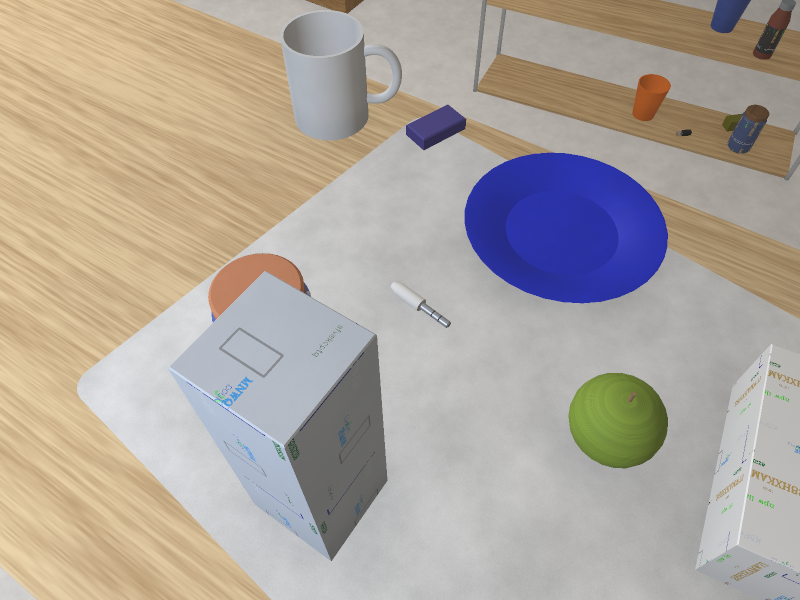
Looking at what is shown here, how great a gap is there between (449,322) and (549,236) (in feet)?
0.447

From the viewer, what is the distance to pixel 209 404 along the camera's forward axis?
282 mm

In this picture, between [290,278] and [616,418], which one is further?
[616,418]

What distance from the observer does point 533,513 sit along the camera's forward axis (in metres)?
0.436

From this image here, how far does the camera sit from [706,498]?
44.1cm

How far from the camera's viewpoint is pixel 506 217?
1.933 feet

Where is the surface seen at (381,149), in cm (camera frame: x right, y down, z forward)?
(-1.9, -15.6, 65.1)

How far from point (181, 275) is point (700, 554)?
0.459m

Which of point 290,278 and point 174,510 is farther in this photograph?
point 174,510

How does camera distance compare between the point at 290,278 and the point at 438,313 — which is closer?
the point at 290,278

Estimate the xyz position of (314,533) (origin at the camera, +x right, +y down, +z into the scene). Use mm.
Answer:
(-51, 139, 374)

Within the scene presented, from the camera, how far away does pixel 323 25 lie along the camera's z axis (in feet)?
2.090

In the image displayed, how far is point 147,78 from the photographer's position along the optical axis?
72.4 cm

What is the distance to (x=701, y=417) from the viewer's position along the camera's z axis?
0.476 metres

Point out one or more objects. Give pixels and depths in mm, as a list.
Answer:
- block (435, 127): 646 mm
- mug (331, 78): 600 mm

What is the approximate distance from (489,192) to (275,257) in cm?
26.8

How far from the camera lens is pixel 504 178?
0.606 meters

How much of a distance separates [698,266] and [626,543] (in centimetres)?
26.2
